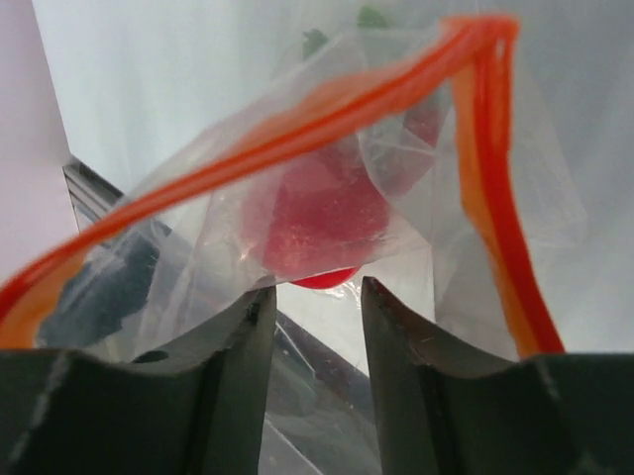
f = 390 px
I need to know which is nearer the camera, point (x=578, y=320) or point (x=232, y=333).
Point (x=232, y=333).

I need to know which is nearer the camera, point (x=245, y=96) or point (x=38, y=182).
Point (x=245, y=96).

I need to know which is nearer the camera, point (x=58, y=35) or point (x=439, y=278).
Point (x=439, y=278).

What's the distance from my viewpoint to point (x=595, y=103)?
152 millimeters.

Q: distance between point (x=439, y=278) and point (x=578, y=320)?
70 millimeters.

